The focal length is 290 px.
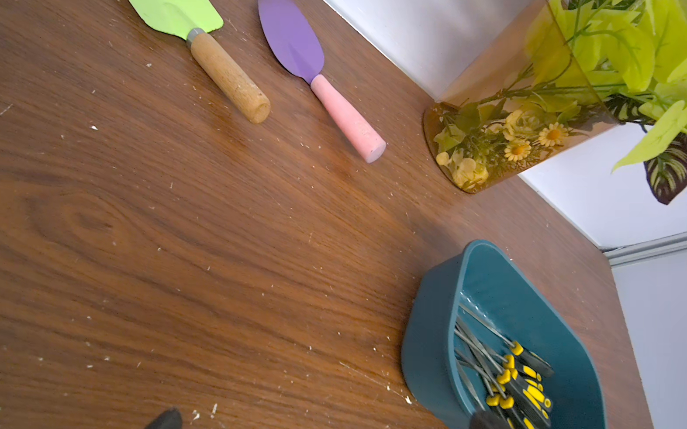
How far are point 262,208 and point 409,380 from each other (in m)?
0.187

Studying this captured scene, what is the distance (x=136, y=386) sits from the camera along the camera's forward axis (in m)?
0.151

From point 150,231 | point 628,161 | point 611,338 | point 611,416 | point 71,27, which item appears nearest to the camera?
point 150,231

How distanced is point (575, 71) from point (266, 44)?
0.301m

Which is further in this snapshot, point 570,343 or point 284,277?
point 570,343

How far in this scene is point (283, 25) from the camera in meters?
0.335

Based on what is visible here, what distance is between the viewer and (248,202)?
0.240 metres

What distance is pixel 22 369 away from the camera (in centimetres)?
12.8

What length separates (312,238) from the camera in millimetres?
262

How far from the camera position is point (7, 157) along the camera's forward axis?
161 millimetres

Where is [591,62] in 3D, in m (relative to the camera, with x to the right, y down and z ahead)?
(0.229, -0.130, 0.310)

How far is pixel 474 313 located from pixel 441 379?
155mm

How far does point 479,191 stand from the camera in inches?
18.18

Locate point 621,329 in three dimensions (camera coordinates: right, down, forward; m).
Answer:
(0.588, 0.230, 0.647)

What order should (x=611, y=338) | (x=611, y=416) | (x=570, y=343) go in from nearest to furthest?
(x=570, y=343) < (x=611, y=416) < (x=611, y=338)

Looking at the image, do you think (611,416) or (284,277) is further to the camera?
(611,416)

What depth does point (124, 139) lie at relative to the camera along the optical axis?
20.2cm

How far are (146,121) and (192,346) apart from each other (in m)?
0.156

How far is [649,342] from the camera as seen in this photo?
63.8 centimetres

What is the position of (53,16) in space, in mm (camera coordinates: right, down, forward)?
(-203, -129, 208)

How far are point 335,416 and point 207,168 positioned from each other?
206 millimetres

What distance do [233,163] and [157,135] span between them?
5.7cm
